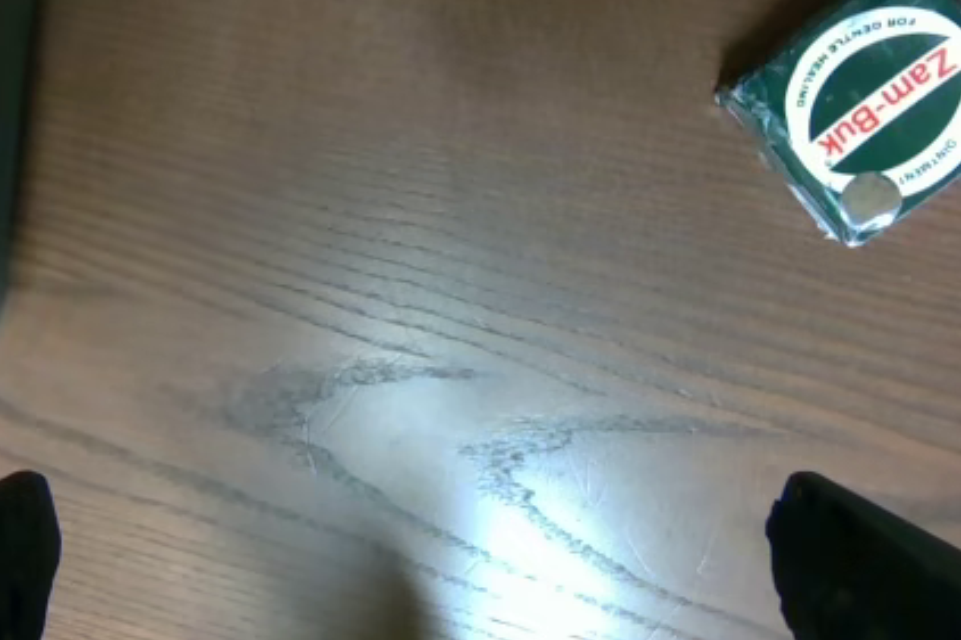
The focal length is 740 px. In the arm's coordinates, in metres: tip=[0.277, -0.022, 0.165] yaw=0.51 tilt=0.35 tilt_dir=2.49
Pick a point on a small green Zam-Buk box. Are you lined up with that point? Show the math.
Small green Zam-Buk box: pixel (889, 99)
Going straight down, the gripper lands at: (474, 282)
Gap right in the picture ≈ 0.122 m
Gap up in the picture ≈ 0.064 m
Picture right, in the arm's axes = (cos(yaw), sin(yaw)) = (cos(0.51), sin(0.51)) = (0.873, 0.488)
Picture up, in the arm's axes = (-sin(yaw), cos(yaw)) = (-0.488, 0.873)
Move = gap right × picture right + gap up × picture up = 0.122 × (0.873, 0.488) + 0.064 × (-0.488, 0.873) = (0.075, 0.115) m
Goal = tip + move = (0.277, -0.022) + (0.075, 0.115) = (0.352, 0.093) m
Length of the move = √(0.075² + 0.115²) = 0.137 m
Lined up (within 0.02 m)? 0.137 ≥ 0.02, so no
